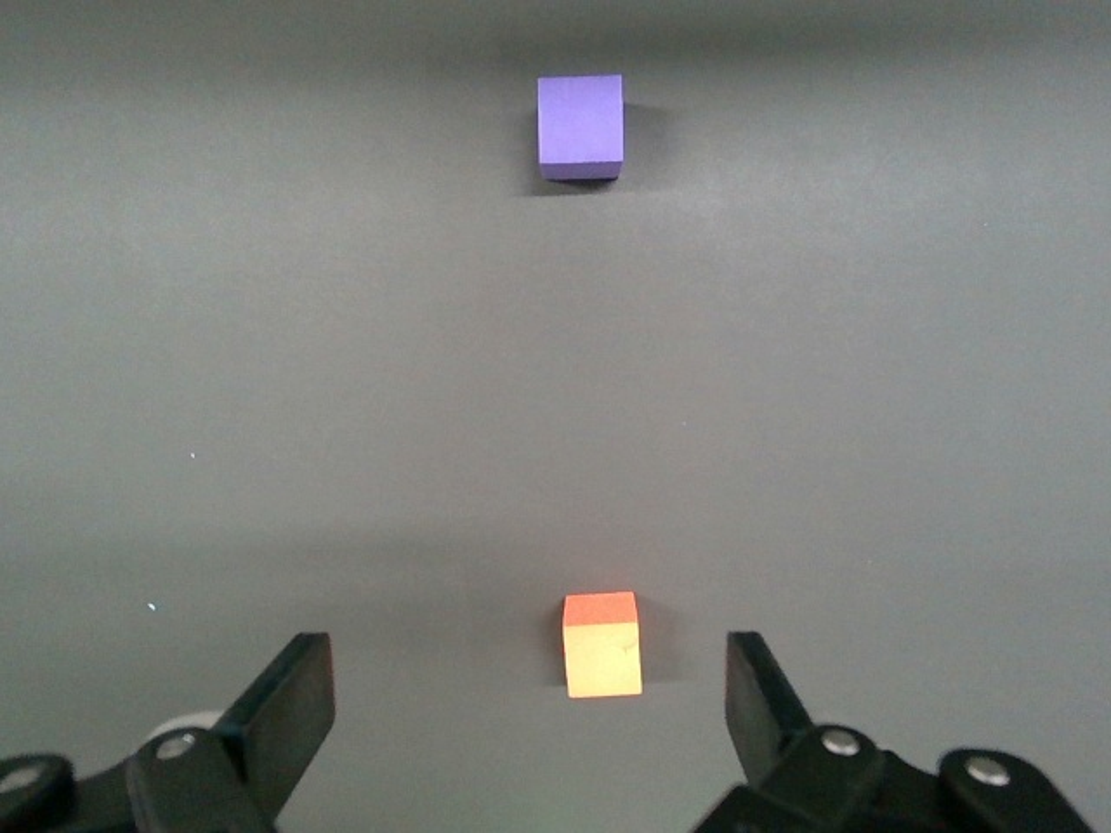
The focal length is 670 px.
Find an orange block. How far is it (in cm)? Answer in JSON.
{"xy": [599, 620], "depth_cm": 54.7}
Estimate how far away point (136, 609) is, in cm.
61.4
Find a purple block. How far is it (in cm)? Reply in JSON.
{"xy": [580, 111], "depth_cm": 48.2}
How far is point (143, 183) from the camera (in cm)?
55.4
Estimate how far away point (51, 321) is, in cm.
57.5
